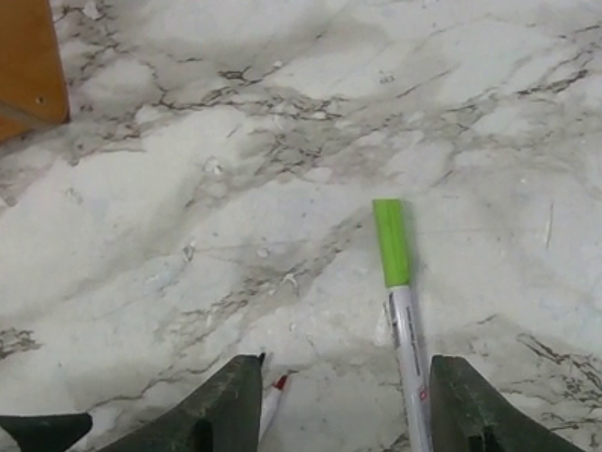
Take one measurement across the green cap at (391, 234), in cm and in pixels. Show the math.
Physical span ~ 3.9 cm
Opposite edges: (386, 199), (399, 285)
Apparent span = sqrt((399 - 386)**2 + (285 - 199)**2) = 87 px
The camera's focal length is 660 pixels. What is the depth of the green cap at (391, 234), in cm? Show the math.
Distance = focal length * physical span / apparent span = 660 * 3.9 / 87 = 29.6 cm
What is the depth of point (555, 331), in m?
0.282
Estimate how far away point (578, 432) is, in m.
0.277
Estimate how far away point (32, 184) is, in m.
0.364
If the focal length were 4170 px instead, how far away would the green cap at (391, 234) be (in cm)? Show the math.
Distance = focal length * physical span / apparent span = 4170 * 3.9 / 87 = 186.9 cm
